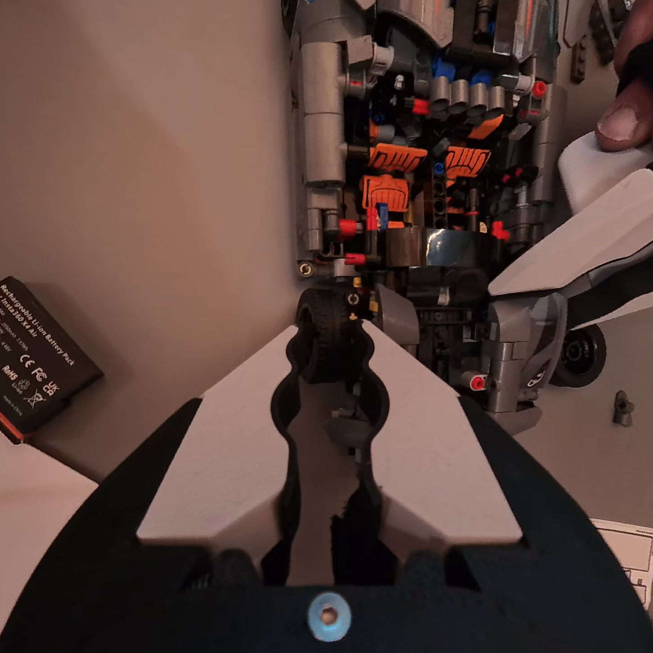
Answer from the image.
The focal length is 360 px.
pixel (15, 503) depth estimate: 5.7 inches.
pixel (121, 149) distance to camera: 6.9 inches.
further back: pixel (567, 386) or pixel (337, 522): Pixel (567, 386).
